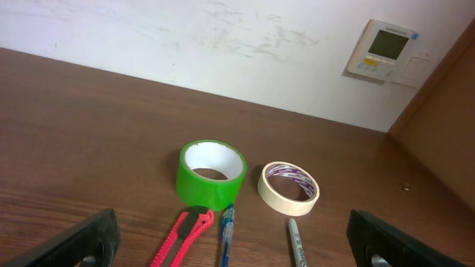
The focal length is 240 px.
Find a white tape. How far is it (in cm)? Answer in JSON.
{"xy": [294, 208], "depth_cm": 33.1}
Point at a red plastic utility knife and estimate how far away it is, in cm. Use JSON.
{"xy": [195, 221], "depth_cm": 27.9}
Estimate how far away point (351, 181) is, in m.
0.451
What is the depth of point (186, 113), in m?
0.504
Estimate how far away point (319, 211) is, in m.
0.360
